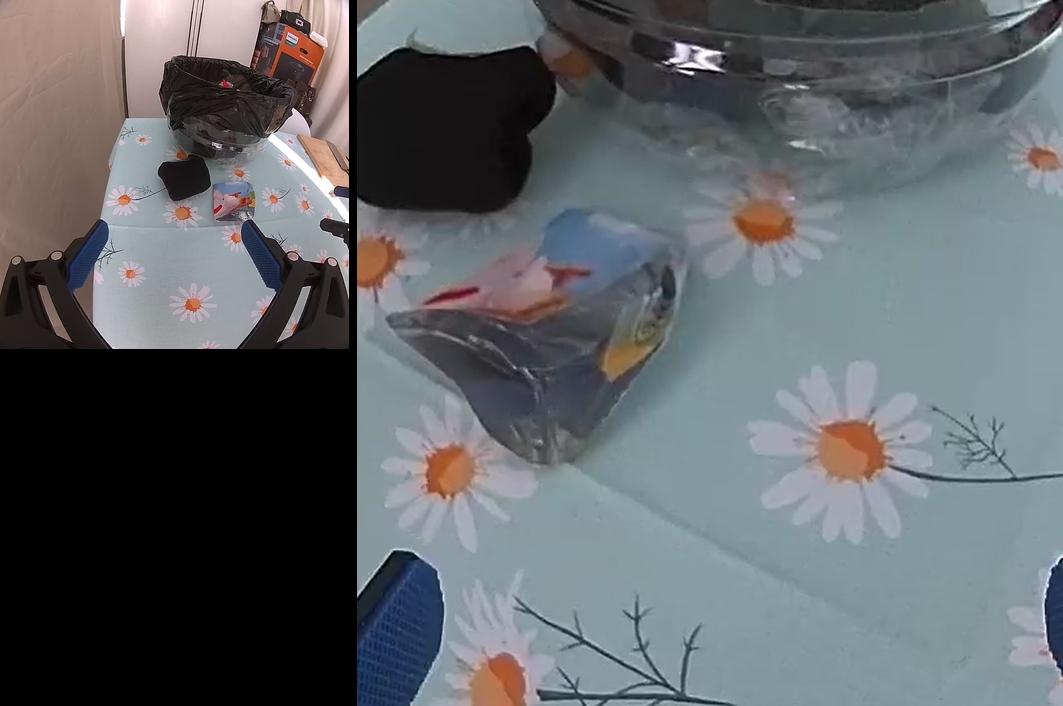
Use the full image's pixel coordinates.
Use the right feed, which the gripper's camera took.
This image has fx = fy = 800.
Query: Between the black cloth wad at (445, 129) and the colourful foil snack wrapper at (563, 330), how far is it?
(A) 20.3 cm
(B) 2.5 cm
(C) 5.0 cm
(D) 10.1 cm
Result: D
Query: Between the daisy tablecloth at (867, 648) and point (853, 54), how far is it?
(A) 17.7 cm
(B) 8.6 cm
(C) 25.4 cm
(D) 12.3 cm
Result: A
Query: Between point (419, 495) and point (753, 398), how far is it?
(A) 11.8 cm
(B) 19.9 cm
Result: A
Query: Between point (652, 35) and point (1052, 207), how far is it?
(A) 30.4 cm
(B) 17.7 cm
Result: B
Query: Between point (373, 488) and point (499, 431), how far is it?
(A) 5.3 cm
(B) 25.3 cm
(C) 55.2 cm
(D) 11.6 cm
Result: A
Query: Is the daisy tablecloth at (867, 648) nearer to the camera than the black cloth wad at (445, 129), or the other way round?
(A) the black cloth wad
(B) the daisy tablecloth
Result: B
